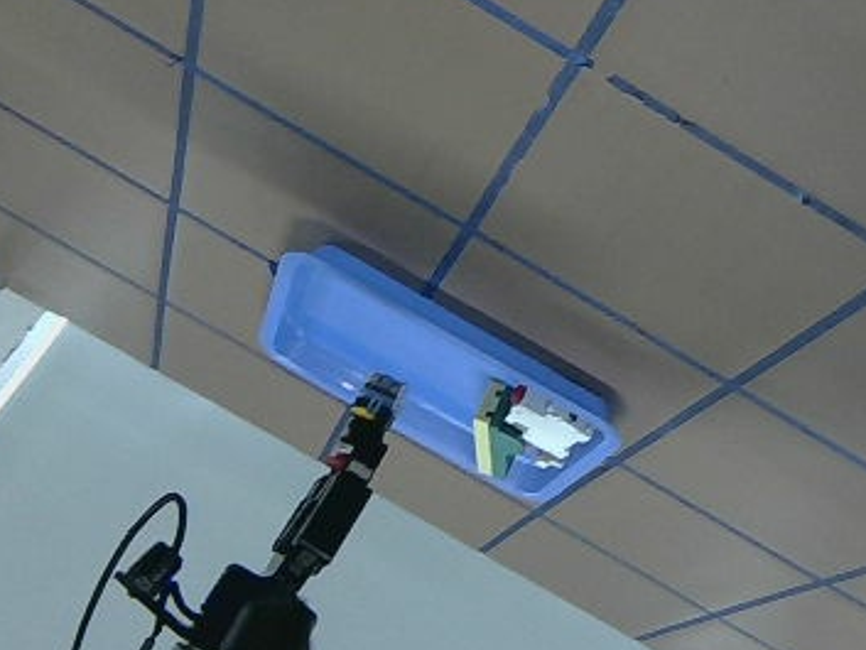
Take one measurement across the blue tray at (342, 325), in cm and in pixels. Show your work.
True span ≈ 33.2 cm
Edge pixels: (272, 285), (592, 467)
Span in pixels = √((592 - 272)² + (467 - 285)²) = 368 px
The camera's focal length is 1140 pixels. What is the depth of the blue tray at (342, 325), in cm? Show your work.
Depth = focal length × true span / span in pixels = 1140 × 33.2 / 368 = 102.8 cm
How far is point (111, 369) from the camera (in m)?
2.500
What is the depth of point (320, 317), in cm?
109.3
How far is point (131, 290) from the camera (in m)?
1.258
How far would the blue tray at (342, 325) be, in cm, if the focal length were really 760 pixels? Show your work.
Depth = focal length × true span / span in pixels = 760 × 33.2 / 368 = 68.6 cm
